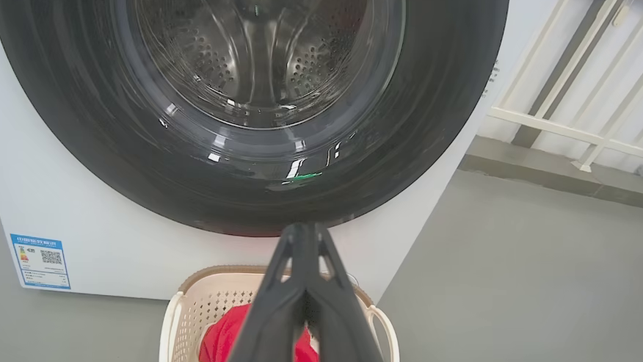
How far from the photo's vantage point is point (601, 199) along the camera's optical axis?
67.57 inches

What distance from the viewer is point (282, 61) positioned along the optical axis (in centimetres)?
45.0

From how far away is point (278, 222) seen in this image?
18.93 inches

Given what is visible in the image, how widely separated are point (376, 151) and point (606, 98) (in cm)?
175.4

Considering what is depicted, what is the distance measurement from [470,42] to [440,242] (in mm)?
757

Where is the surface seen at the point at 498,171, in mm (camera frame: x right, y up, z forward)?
(785, 38, 1610)

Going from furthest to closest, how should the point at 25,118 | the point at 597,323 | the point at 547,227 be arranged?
1. the point at 547,227
2. the point at 597,323
3. the point at 25,118

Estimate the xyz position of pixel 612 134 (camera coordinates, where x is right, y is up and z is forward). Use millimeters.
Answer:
(1371, 217, 1705)

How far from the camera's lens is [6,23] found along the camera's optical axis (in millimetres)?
322

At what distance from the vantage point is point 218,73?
0.455 metres

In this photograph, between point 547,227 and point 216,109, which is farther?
point 547,227

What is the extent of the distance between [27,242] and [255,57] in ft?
1.407

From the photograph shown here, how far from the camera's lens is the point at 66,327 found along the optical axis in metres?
0.533

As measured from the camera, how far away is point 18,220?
47.1 centimetres

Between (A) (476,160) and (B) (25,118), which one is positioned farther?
(A) (476,160)

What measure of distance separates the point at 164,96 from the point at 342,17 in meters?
0.234

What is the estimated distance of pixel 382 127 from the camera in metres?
0.443

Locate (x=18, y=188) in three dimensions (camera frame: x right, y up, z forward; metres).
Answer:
(-0.398, -0.009, 0.444)

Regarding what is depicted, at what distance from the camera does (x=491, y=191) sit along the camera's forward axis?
1.465 metres

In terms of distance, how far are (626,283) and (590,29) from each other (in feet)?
3.421

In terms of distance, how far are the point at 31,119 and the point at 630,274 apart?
5.433 feet

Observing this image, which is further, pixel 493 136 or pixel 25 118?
pixel 493 136

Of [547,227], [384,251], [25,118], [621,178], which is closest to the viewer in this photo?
[25,118]
